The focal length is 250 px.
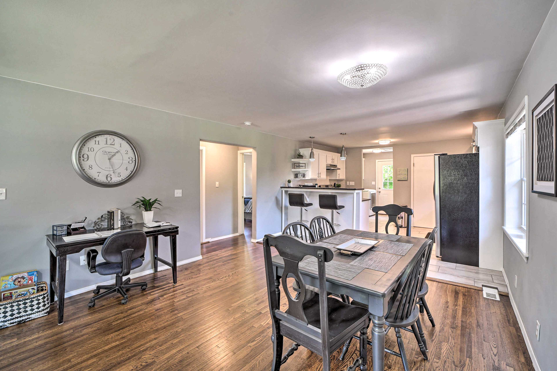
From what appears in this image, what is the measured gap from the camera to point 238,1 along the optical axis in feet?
4.76

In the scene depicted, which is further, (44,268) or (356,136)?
(356,136)

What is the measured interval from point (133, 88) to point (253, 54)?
1586mm

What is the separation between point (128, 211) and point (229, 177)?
2644 millimetres

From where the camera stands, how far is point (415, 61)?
7.14 feet

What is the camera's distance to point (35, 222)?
2674 millimetres

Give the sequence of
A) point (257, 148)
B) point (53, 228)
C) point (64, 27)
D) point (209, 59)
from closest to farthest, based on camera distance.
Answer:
point (64, 27), point (209, 59), point (53, 228), point (257, 148)

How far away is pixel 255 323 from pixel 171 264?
1.51 m

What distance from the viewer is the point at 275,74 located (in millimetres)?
2455

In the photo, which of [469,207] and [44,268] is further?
[469,207]

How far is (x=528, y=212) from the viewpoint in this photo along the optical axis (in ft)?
6.89

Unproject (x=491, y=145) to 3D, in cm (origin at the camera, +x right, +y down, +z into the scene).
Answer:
(307, -58, 358)

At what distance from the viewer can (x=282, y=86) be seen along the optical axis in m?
2.76

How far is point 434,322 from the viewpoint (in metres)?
2.32

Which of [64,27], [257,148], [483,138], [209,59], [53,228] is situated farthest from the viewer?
[257,148]

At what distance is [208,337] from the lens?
2158mm

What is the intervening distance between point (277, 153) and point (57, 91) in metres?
3.92

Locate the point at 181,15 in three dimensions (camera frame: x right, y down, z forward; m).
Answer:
(-0.61, -1.08, 1.57)

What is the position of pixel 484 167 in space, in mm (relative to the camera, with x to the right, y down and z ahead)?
(3023, -268, 3648)

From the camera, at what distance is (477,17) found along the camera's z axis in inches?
62.6

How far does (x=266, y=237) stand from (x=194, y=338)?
53.6 inches

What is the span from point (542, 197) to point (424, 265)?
3.02ft
